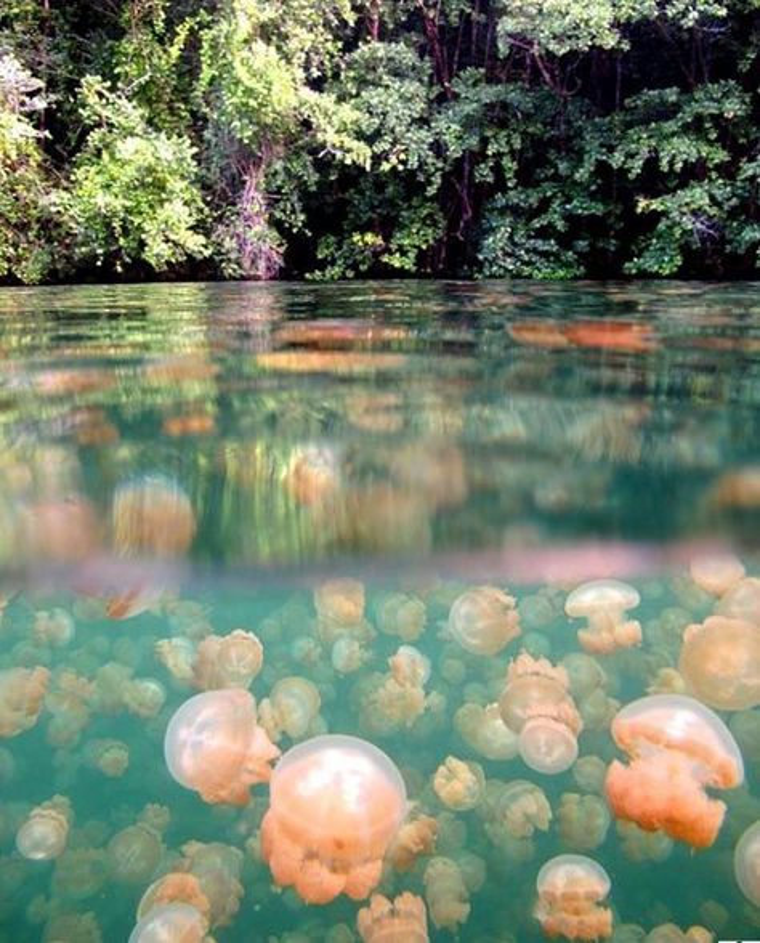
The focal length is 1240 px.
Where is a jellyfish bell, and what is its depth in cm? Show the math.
Position in the image: (332, 817)
Endpoints: (308, 902), (353, 736)
Apparent span = sqrt((353 - 308)**2 + (902 - 736)**2) = 172 px
Real span ~ 14.5 cm
Depth = focal length * real span / apparent span = 1240 * 14.5 / 172 = 104.5 cm
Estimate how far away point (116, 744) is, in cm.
130.8
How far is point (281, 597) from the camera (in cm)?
126.0
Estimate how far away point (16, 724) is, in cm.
120.9
